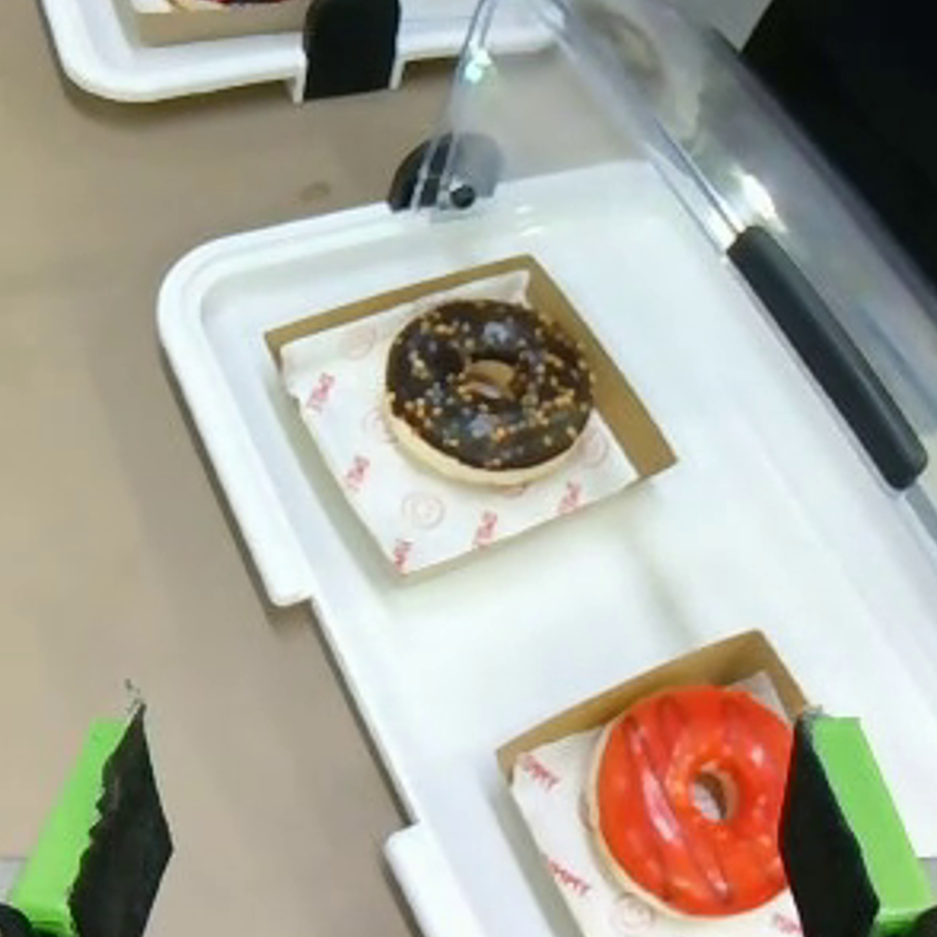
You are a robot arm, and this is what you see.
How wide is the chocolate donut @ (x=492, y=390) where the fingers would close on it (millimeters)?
91 mm
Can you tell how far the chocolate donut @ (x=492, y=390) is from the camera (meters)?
0.50 m
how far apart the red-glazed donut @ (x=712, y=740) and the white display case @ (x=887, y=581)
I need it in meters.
0.15 m
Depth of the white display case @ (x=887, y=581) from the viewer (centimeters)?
52 cm
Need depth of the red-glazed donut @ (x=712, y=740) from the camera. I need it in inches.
17 in
